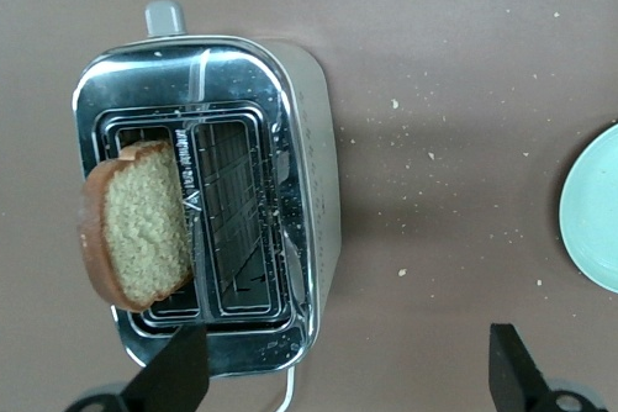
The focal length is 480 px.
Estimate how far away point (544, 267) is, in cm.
52.4
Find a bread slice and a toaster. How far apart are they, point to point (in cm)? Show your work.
Bread slice: at (136, 247), depth: about 30.4 cm
Toaster: at (241, 105), depth: about 31.0 cm
Difference in the image plane: about 11.3 cm
Depth difference = 31.0 - 30.4 = 0.6 cm
Straight-line distance = sqrt(difference in the image plane^2 + depth difference^2) = sqrt(11.3^2 + 0.6^2) = 11.3 cm
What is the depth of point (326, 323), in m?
0.544
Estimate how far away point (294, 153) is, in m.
0.319
